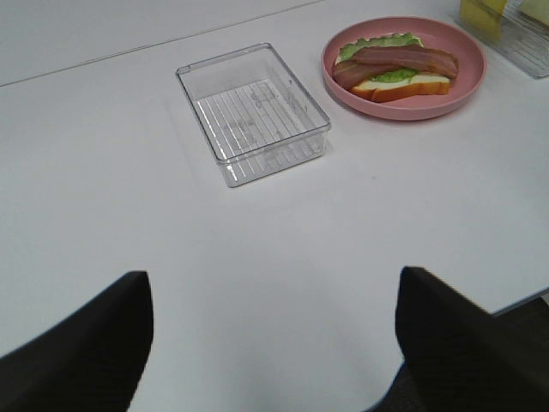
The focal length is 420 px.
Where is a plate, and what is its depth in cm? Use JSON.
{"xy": [437, 34], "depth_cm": 60.5}
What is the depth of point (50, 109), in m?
0.592
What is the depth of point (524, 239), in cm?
40.9
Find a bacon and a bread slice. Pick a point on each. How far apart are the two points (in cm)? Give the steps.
Bacon: pixel (413, 56), depth ≈ 55.3 cm
Bread slice: pixel (424, 83), depth ≈ 53.7 cm
Offset across the image ≈ 4.1 cm
Depth offset = 55.3 - 53.7 = 1.6 cm
Straight-line distance = √(offset across the image² + depth offset²) = √(4.1² + 1.6²) = 4.4 cm
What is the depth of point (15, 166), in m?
0.522
